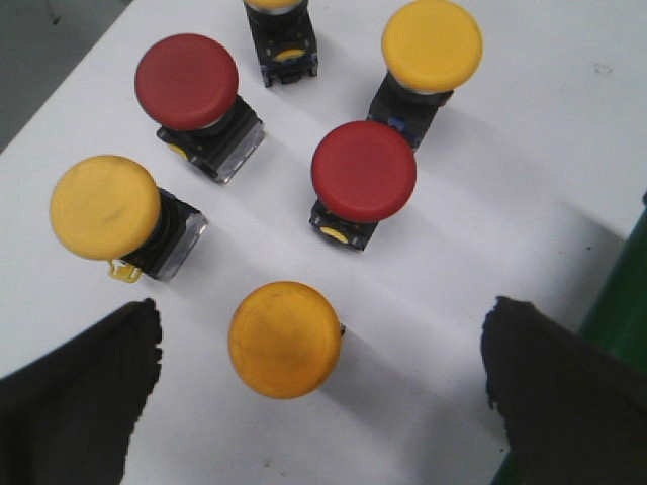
Query: After a horizontal flip of the picture, which one should I tell a viewer is the rightmost, the yellow button at [286, 328] or the red button at [187, 75]?
Result: the red button
Query: If the red button at [187, 75] were slid straight up to the top edge of the photo, would it still be in the left half?
Result: yes
